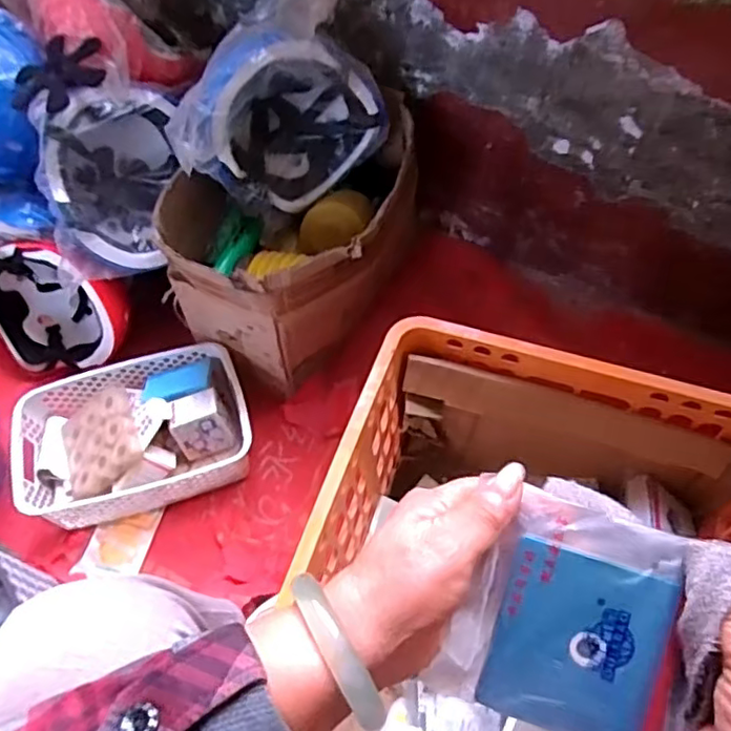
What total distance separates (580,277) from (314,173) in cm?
44.2

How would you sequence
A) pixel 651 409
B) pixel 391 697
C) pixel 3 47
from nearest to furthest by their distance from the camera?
1. pixel 651 409
2. pixel 391 697
3. pixel 3 47

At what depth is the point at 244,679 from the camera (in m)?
0.264

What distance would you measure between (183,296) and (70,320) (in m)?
0.281

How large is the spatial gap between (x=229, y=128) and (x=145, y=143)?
0.698ft

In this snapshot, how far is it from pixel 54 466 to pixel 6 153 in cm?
41.9

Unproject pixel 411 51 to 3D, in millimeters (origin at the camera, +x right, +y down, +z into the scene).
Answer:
(60, -411, 832)

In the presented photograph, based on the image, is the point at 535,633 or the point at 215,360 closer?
the point at 535,633

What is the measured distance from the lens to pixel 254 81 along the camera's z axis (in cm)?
70.8

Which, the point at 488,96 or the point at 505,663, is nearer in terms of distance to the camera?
the point at 505,663

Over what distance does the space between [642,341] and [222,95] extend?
0.698 meters

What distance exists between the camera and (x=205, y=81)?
0.717 m

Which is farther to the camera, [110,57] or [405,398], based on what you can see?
[110,57]

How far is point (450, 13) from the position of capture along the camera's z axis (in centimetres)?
75.8

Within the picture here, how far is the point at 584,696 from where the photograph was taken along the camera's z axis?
0.302 meters

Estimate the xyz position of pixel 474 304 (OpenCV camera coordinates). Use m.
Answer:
(0.184, -0.104, 1.074)

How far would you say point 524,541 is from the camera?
12.23 inches

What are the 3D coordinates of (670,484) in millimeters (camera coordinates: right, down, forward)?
(345, 135, 719)

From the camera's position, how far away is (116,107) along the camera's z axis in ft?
2.609

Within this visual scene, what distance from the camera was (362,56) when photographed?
885mm

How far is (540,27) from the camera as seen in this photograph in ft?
2.361

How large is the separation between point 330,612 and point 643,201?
747 mm

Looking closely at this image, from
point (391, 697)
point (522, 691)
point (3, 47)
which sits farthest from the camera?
point (3, 47)
